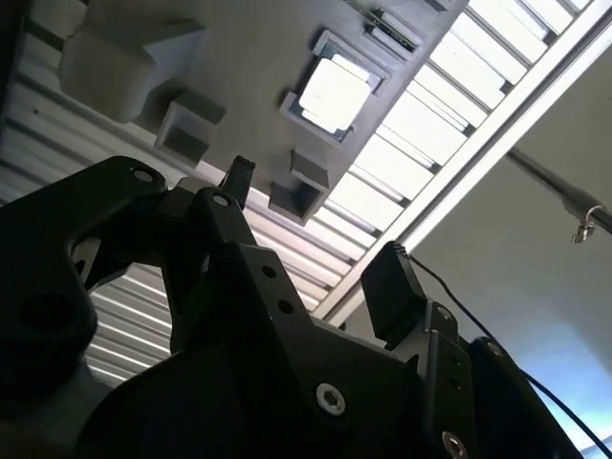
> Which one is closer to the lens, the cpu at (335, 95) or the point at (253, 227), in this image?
The cpu at (335, 95).
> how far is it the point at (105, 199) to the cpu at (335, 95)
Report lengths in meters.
My estimate is 0.216 m.
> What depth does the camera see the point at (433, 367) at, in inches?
Looks like 3.3 in.
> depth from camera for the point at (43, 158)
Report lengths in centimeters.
Approximately 31.4 cm.
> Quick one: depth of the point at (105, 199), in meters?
Roughly 0.086 m.
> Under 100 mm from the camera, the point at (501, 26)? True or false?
False
